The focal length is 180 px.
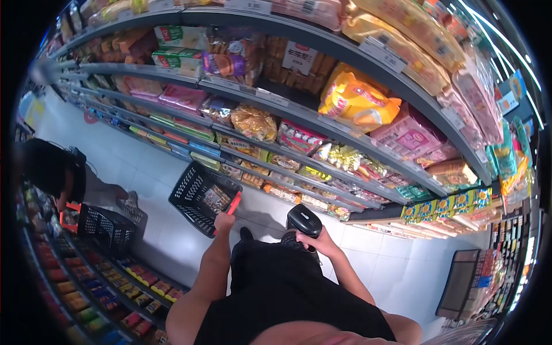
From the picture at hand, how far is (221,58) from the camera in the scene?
0.38m

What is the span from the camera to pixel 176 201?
1138 mm

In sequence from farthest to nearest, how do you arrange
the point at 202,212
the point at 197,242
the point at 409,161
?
the point at 197,242 → the point at 202,212 → the point at 409,161

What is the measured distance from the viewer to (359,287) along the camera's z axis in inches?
16.21

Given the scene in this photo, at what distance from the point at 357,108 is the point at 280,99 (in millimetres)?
223

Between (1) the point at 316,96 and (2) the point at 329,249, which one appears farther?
(1) the point at 316,96

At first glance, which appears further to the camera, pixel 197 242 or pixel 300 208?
pixel 197 242

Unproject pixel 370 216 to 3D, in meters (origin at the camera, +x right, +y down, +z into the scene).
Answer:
(0.731, 0.385, 1.283)

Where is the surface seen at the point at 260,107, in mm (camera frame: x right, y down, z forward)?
(-74, -210, 578)

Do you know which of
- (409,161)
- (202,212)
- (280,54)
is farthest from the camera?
(202,212)

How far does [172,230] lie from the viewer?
1.49m

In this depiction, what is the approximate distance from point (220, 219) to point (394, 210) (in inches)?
42.78

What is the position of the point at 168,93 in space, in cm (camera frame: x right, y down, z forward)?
(-55.7, -37.2, 67.7)

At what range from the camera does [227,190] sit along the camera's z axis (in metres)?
1.41

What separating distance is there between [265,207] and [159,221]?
1.11 metres

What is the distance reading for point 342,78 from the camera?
1.135 feet

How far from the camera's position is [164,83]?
2.138 feet

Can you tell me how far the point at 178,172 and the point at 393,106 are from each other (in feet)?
5.77

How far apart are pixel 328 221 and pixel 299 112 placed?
1.42 meters

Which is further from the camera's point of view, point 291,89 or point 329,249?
point 291,89

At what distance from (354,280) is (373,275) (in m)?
1.78

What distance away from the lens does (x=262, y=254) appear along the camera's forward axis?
2.081ft

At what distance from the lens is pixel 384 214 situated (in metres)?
1.12
